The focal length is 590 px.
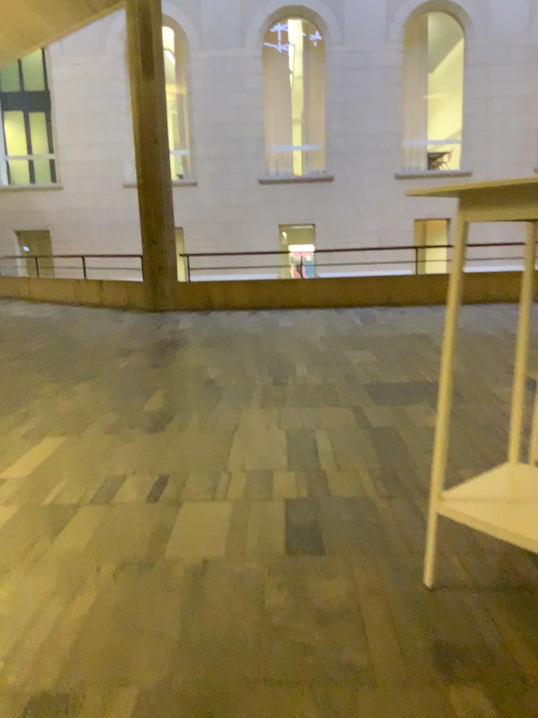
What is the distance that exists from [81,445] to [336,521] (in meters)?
1.60

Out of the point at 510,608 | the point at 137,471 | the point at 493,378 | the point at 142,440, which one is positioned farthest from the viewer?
the point at 493,378

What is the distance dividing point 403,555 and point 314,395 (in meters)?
2.10

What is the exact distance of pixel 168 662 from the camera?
1538 mm

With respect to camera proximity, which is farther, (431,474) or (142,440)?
(142,440)

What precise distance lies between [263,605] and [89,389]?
305cm

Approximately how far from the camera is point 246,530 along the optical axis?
223 centimetres

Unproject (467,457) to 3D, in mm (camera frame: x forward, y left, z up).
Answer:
(2898, -976, -517)

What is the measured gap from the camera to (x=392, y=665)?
4.91 feet

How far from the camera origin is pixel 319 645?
62.2 inches

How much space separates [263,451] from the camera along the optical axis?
120 inches

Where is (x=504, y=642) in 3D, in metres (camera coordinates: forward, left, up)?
(1.57, -0.63, -0.77)

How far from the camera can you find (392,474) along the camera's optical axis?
2697 millimetres

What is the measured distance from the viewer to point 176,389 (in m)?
4.38

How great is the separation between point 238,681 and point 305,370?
346 cm

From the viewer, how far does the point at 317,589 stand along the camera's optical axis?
1.83 meters

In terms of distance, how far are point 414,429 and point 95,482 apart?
5.64 ft

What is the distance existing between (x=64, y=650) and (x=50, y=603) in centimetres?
26

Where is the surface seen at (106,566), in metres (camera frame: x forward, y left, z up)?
(2.00, 0.54, -0.73)

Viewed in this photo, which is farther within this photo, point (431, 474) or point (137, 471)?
point (137, 471)

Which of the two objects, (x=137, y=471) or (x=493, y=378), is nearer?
(x=137, y=471)

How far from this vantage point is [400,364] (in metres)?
4.94

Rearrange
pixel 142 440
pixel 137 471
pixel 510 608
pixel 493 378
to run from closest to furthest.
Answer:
pixel 510 608
pixel 137 471
pixel 142 440
pixel 493 378
